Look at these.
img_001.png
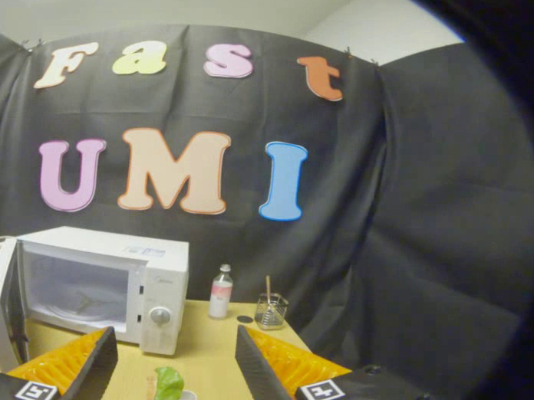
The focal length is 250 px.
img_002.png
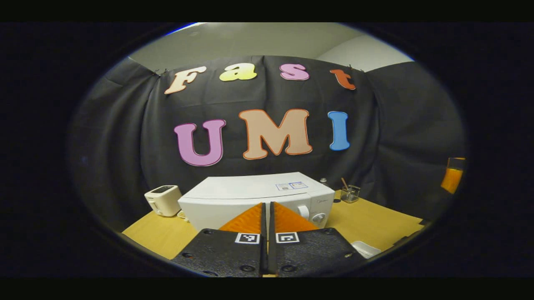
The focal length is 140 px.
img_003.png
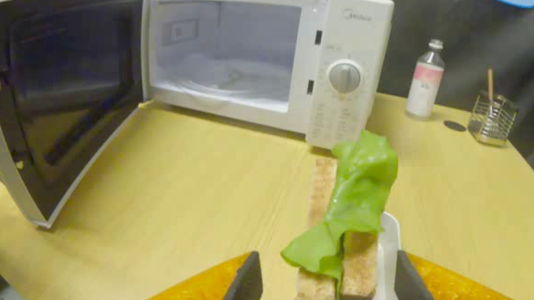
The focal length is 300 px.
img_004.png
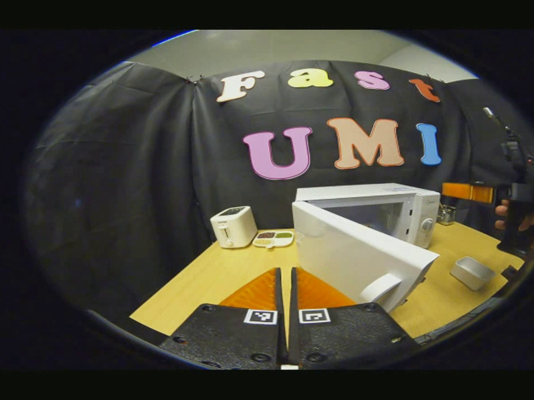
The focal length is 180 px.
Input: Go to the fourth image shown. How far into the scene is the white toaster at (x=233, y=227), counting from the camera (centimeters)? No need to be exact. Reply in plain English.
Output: It's 64cm away.
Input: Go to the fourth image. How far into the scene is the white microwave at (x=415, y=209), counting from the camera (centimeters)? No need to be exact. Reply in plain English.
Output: The camera is 34cm from the white microwave at (x=415, y=209).
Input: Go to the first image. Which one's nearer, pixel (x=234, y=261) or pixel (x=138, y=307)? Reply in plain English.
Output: Pixel (x=138, y=307), I think.
